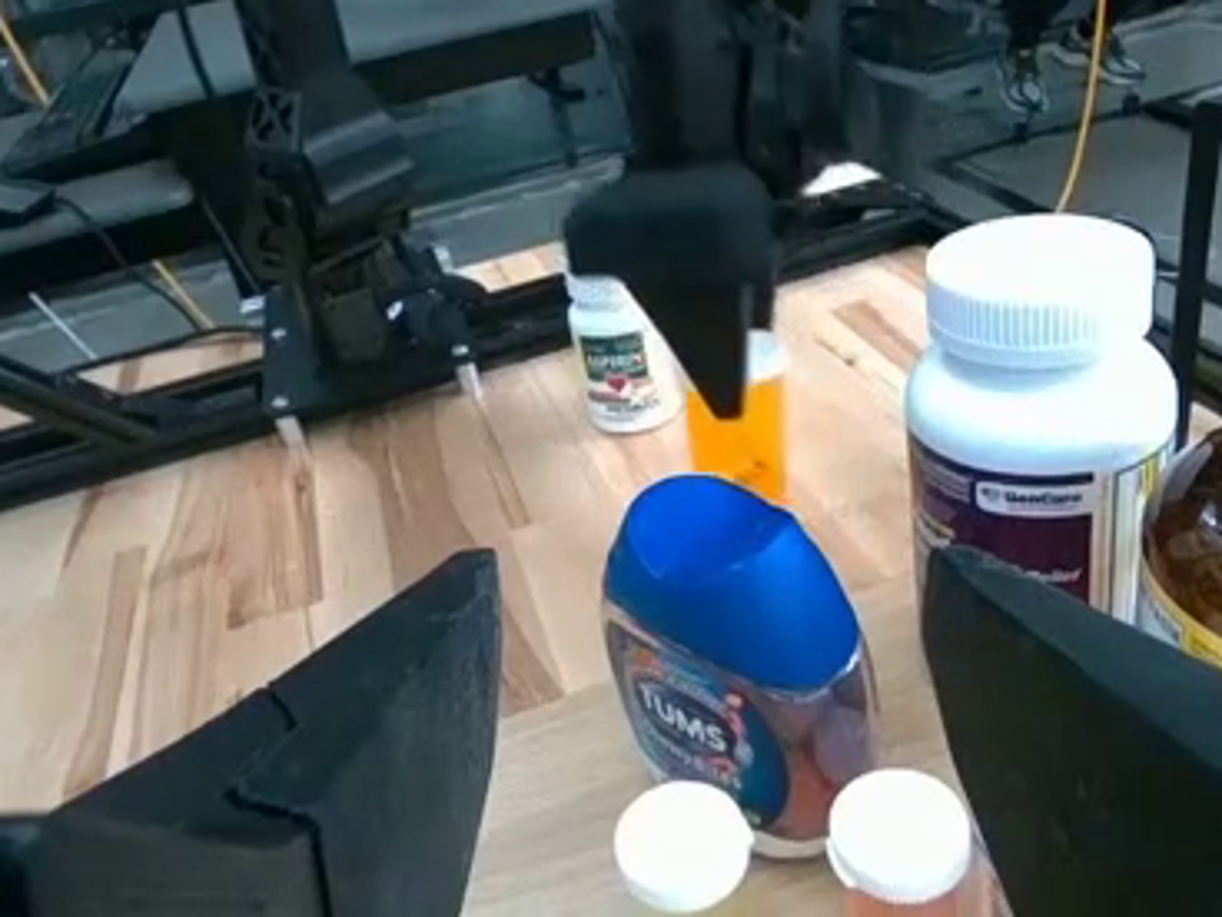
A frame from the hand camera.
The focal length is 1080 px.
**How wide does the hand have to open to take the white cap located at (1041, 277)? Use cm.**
4.8

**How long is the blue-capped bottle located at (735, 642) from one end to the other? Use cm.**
9.6

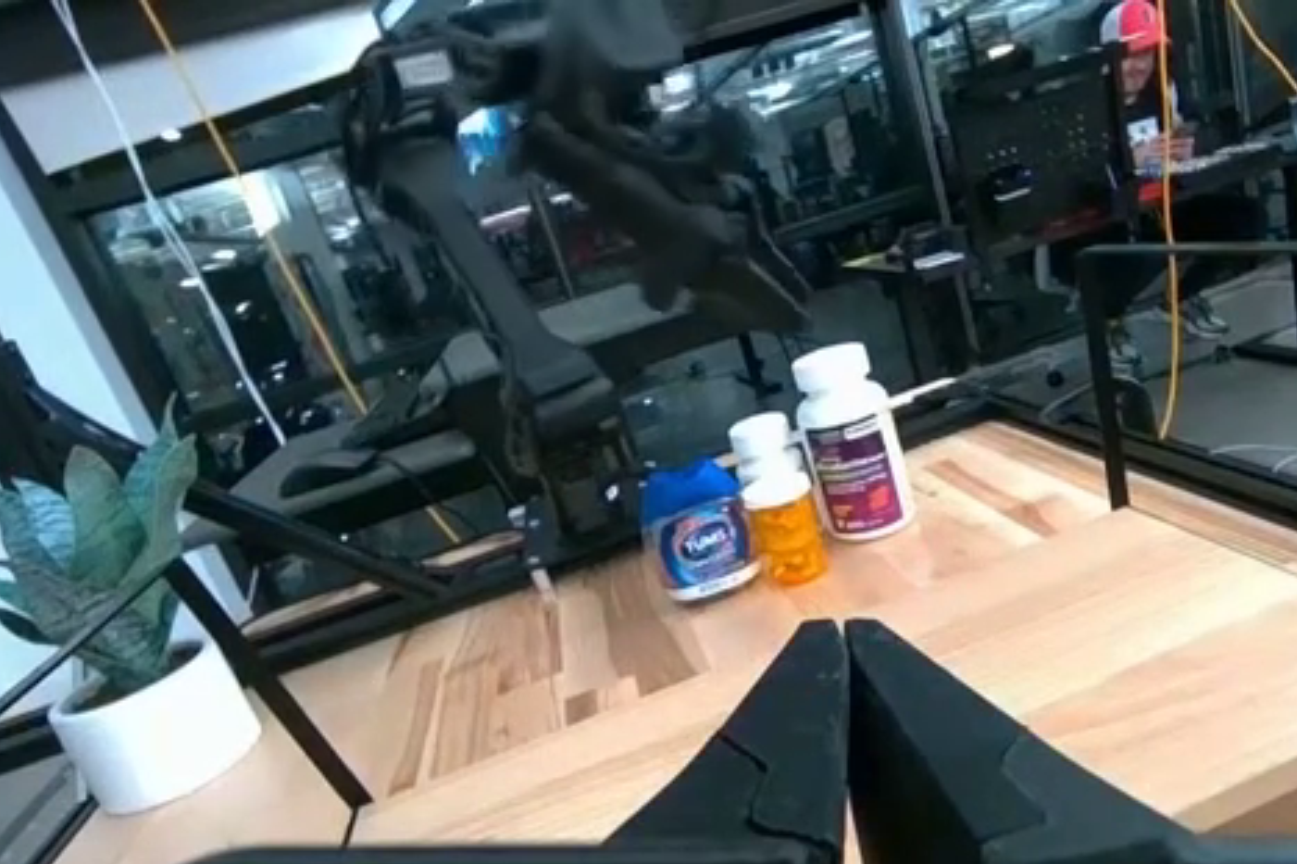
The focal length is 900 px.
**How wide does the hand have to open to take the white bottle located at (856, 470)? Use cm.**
6.2

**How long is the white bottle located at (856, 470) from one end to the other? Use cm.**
13.4

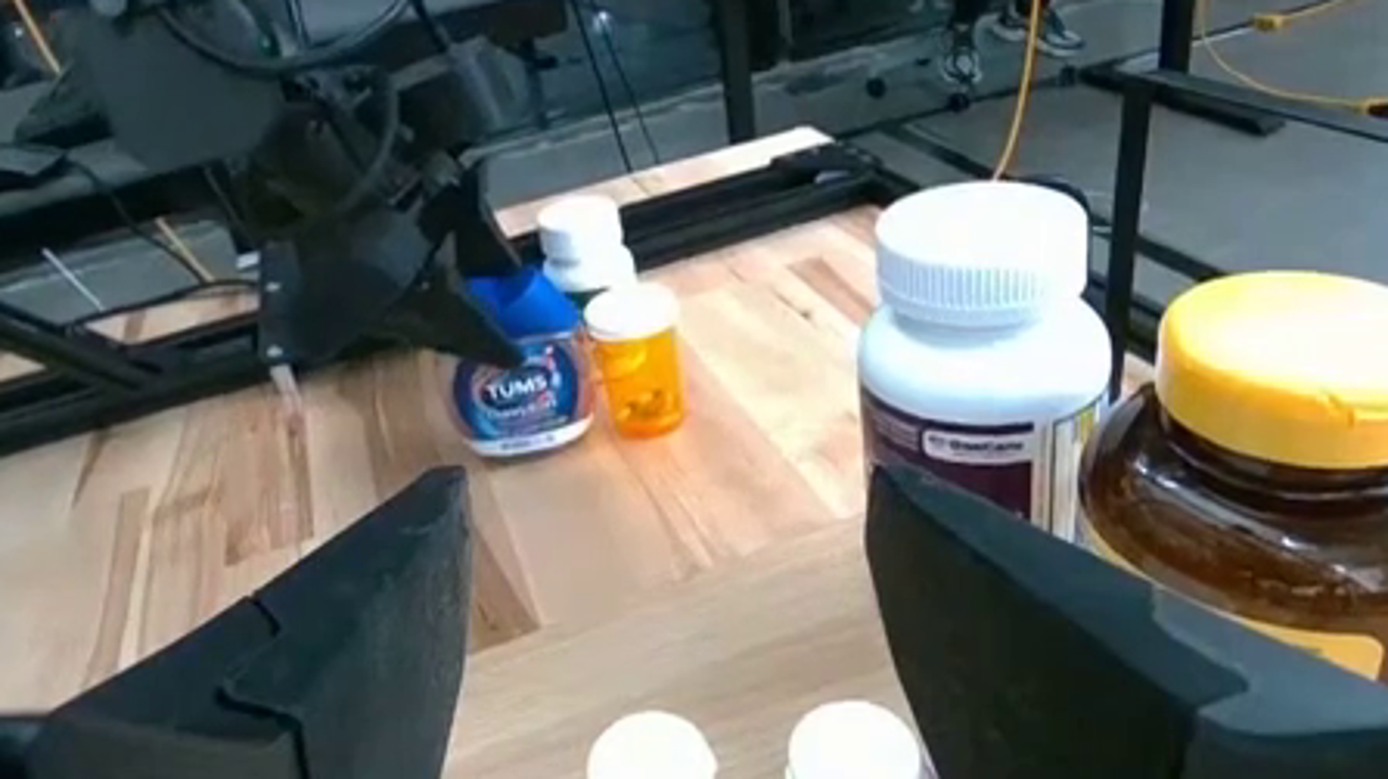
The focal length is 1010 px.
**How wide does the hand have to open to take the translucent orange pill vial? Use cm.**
4.0

